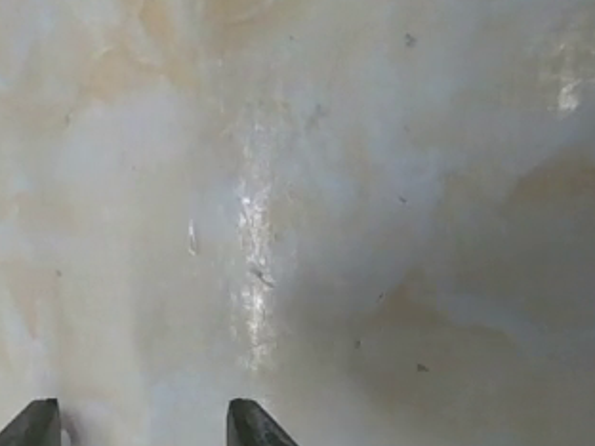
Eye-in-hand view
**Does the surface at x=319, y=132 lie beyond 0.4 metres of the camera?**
No.

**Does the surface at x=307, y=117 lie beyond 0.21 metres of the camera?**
No.

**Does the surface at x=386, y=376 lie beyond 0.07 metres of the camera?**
Yes.

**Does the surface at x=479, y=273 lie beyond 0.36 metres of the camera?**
No.

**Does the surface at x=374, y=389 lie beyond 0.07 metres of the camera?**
Yes.

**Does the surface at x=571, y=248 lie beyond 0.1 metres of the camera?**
Yes.

